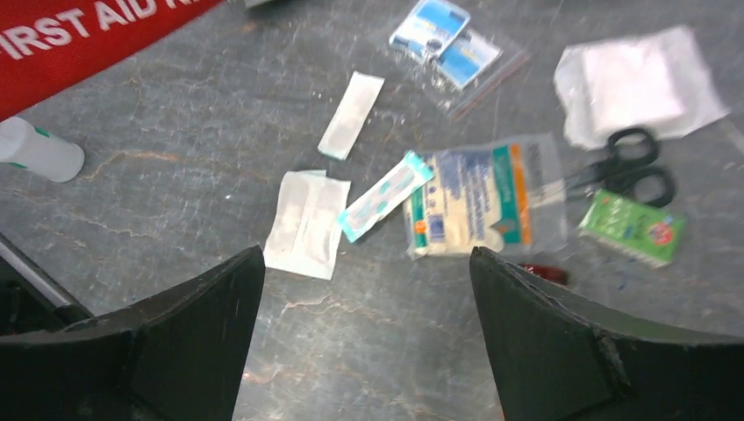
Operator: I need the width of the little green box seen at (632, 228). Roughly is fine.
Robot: around 0.04 m
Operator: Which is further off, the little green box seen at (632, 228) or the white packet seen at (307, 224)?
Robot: the white packet
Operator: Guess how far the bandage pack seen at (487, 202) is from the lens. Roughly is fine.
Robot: around 0.29 m
